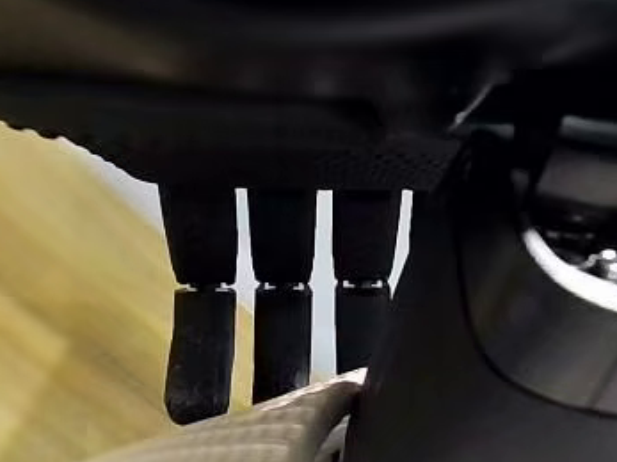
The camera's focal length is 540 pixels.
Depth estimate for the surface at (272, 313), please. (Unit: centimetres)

15.0 centimetres

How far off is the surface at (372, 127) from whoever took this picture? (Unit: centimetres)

5.8 centimetres

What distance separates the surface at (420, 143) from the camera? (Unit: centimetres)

8.6 centimetres

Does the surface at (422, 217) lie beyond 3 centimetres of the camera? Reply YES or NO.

YES

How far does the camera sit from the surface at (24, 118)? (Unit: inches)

2.4 inches

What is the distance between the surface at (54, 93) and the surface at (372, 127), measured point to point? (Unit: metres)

0.032 metres

